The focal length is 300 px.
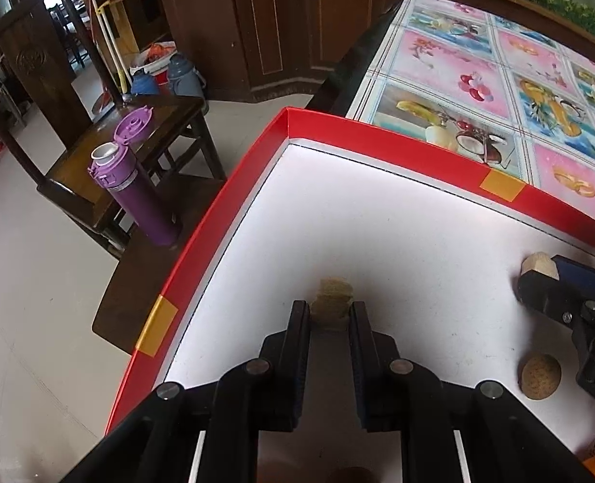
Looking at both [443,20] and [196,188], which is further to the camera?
[196,188]

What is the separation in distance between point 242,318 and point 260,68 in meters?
1.444

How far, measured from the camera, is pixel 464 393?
2.54 inches

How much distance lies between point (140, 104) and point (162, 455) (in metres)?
0.928

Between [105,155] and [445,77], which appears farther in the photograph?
[105,155]

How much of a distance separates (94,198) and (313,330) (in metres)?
0.658

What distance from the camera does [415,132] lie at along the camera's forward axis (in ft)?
0.633

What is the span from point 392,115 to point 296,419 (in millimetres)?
205

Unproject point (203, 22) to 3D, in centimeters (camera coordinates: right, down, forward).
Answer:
(-46.9, -100.1, 105.2)

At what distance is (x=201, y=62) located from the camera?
127.8 centimetres

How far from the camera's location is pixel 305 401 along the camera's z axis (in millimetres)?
114

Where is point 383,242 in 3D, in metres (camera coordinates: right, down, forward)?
(0.044, 0.001, 0.148)

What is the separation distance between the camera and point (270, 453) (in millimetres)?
104

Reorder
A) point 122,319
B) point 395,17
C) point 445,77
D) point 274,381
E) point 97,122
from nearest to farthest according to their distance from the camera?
point 274,381 < point 445,77 < point 395,17 < point 122,319 < point 97,122

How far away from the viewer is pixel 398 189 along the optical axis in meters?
0.163

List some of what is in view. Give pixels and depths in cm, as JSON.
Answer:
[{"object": "round brown fruit", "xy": [540, 377], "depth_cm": 9.1}, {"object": "red-rimmed white tray", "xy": [313, 124], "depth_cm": 16.3}, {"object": "purple bottle", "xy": [134, 187], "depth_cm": 37.1}]

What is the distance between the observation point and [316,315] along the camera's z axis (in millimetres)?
113

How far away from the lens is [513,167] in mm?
182
